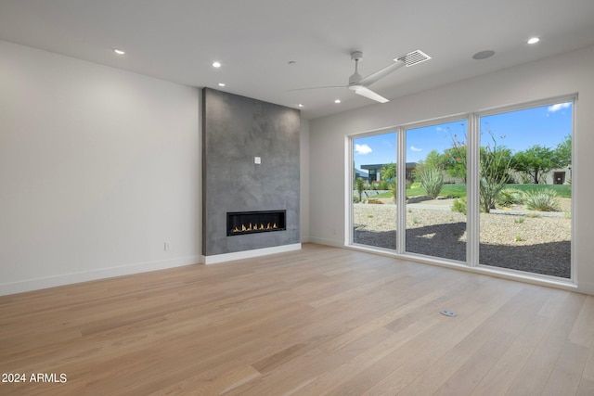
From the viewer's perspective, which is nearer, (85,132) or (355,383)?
(355,383)

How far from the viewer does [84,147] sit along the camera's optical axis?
12.5 feet

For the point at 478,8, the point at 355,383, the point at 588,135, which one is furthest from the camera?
the point at 588,135

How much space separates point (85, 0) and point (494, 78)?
4.87 m

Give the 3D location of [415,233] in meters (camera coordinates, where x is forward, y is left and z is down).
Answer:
(5.21, -2.13, 0.63)

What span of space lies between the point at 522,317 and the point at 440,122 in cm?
319

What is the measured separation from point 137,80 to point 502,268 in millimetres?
5952

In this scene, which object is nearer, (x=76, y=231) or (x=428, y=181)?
(x=76, y=231)

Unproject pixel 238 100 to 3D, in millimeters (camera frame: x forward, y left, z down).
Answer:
(5125, 1044, -1726)

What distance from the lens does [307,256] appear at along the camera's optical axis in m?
5.36

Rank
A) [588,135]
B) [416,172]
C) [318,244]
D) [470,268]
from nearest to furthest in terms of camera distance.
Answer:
1. [588,135]
2. [470,268]
3. [416,172]
4. [318,244]

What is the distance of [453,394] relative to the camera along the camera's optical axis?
170cm

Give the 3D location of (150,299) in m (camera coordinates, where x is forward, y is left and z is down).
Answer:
(3.22, 1.63, 1.13)

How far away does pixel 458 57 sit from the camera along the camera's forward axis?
360cm

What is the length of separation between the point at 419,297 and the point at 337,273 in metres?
1.26

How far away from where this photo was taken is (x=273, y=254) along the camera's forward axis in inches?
218

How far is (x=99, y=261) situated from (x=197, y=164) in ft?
6.45

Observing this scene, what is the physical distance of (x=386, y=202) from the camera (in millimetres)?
5652

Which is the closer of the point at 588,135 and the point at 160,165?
the point at 588,135

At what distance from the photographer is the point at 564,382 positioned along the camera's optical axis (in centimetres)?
183

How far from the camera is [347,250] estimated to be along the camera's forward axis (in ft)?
19.2

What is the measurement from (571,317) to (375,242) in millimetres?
3250

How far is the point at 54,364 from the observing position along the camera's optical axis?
200cm
